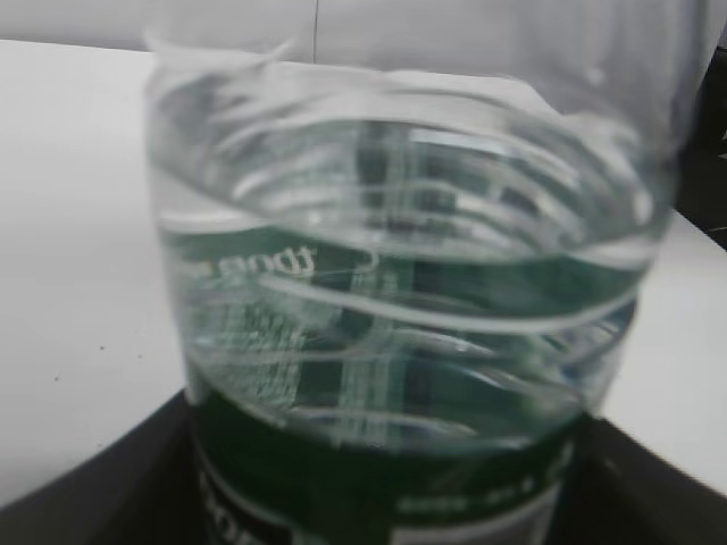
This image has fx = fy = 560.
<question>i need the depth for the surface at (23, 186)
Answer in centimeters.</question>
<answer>19.8 centimeters</answer>
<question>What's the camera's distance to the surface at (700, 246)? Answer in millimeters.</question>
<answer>275 millimeters</answer>
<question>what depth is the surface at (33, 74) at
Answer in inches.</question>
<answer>11.0 inches</answer>
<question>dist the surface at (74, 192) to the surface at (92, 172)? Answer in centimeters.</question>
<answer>1.7 centimeters</answer>
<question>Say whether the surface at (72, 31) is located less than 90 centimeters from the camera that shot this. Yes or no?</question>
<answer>yes</answer>
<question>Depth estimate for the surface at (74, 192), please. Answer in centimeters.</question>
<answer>20.3 centimeters</answer>
